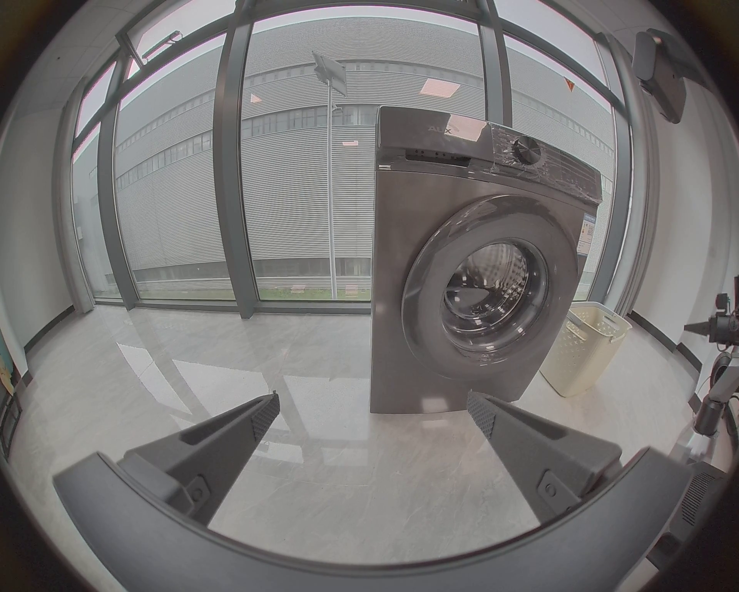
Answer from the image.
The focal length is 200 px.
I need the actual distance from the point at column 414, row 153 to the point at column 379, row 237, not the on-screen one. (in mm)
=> 166 mm
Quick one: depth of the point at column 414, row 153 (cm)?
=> 29 cm
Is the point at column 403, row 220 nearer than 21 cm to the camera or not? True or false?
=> false
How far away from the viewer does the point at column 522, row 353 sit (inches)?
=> 20 in
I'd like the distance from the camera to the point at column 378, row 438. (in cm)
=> 55 cm
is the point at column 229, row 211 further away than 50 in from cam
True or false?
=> false
